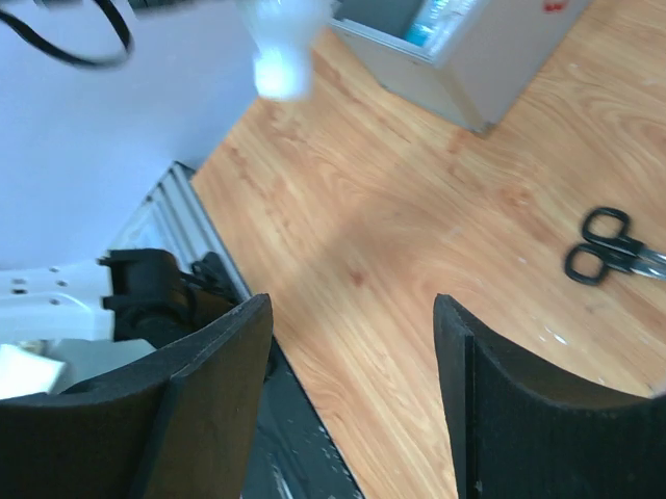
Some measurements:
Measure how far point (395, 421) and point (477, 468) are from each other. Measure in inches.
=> 12.4 inches
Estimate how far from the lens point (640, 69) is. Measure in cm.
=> 34.4 centimetres
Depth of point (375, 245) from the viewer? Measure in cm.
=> 45.1 centimetres
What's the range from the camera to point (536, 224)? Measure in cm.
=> 35.9 centimetres
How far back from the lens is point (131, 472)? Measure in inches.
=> 2.6 inches
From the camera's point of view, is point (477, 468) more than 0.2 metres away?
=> no
